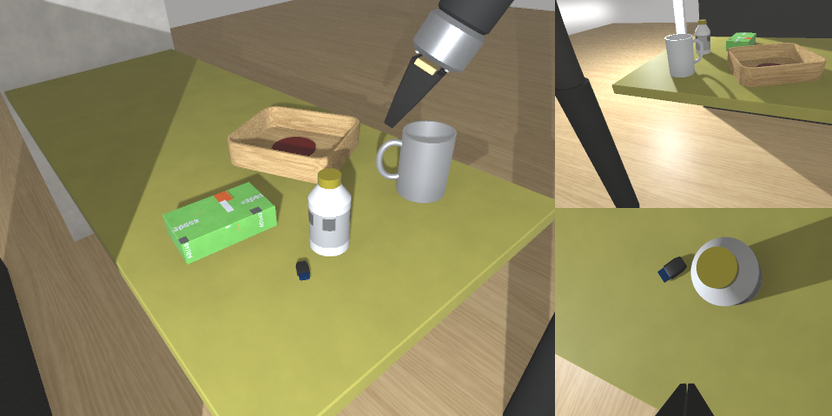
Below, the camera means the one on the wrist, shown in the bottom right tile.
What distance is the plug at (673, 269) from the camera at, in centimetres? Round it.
35 centimetres
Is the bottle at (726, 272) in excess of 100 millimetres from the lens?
yes
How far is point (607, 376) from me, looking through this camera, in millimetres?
387 millimetres
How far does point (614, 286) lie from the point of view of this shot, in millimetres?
380 millimetres
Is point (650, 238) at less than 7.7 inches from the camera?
no
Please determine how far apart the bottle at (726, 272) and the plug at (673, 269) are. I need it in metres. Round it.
0.13 metres
